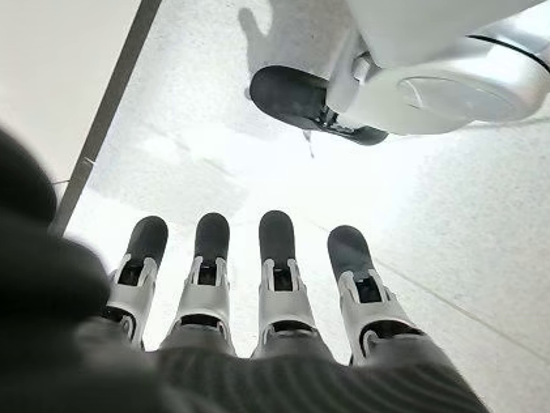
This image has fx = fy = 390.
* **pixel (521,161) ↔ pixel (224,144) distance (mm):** 369
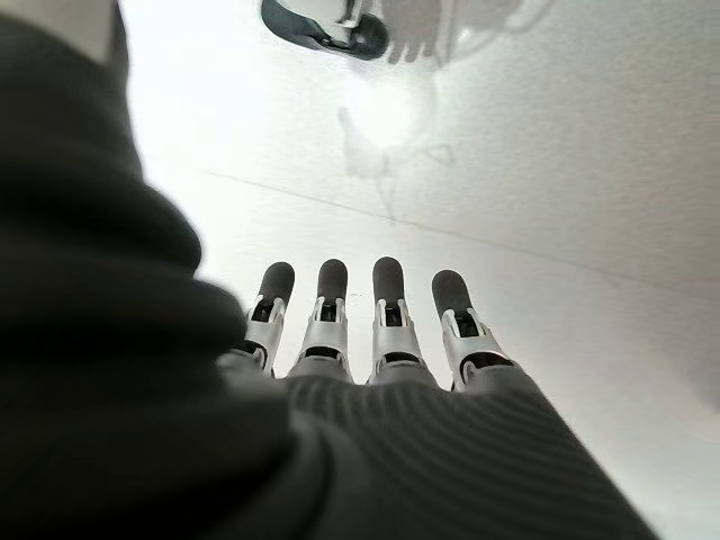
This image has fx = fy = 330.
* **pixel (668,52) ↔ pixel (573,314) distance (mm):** 430
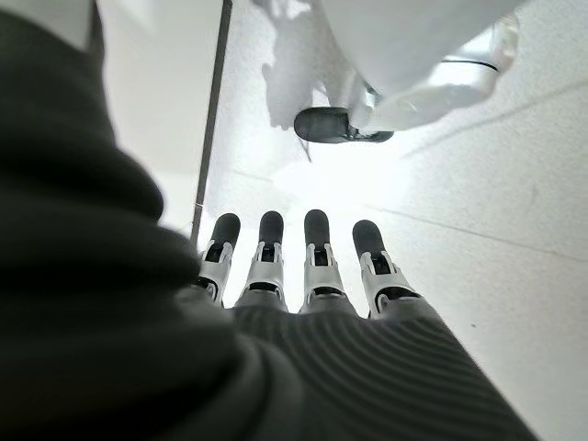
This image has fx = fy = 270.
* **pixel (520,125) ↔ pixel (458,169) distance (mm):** 119
